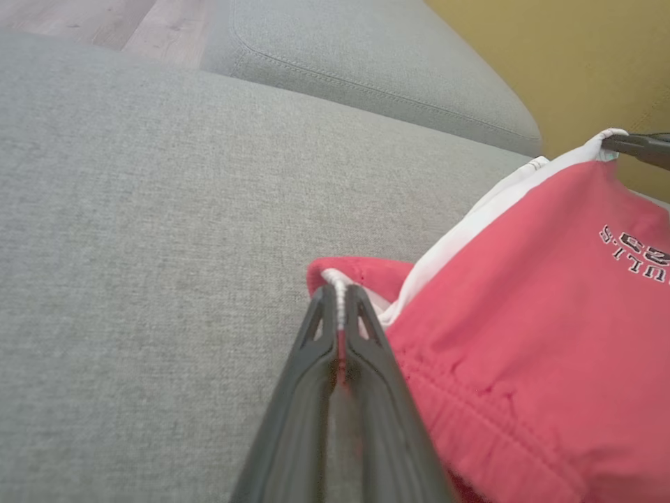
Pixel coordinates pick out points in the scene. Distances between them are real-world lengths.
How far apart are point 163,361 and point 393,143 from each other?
22.5 centimetres

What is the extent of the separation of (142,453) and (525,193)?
21.1cm

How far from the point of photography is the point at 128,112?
0.634ft

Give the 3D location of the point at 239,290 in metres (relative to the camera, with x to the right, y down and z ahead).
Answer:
(-0.037, 0.015, 0.133)

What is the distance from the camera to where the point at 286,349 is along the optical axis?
123mm

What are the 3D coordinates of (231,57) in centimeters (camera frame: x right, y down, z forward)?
(-12.9, -24.2, 43.3)

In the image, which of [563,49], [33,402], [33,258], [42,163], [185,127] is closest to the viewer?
[33,402]

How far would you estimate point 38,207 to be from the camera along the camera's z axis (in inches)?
5.22

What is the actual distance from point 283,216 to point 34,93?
155 mm

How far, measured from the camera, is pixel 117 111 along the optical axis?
0.191m

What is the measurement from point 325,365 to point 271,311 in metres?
0.062

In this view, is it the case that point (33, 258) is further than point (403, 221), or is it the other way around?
point (403, 221)

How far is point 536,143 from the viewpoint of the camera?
586 millimetres

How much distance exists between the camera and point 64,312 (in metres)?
0.109

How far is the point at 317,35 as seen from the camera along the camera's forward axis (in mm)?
458

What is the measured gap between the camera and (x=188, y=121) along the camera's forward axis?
20.3 centimetres

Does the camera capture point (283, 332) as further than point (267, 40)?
No

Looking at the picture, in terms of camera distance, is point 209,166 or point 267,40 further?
point 267,40

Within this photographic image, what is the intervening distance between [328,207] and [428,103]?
1.265ft

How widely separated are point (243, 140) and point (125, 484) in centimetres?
17.4

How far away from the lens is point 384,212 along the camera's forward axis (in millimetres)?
194

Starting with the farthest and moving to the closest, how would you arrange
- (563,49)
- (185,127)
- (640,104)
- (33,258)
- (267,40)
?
(563,49)
(640,104)
(267,40)
(185,127)
(33,258)

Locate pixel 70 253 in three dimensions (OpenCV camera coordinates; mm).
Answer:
(-97, 1, 123)
